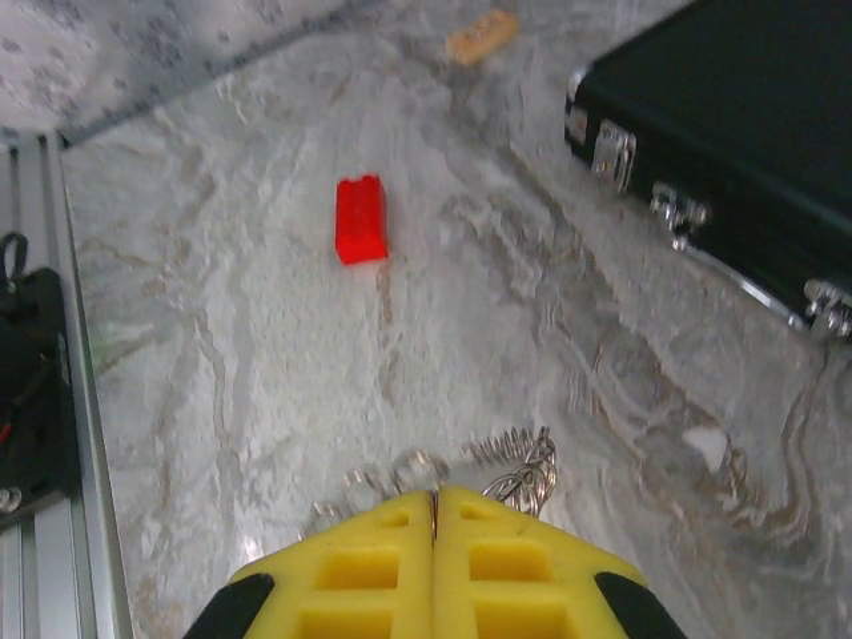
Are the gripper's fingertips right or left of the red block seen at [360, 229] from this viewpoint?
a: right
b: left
a
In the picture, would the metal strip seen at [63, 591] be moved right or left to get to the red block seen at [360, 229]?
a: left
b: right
b
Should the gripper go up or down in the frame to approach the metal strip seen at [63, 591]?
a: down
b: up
a
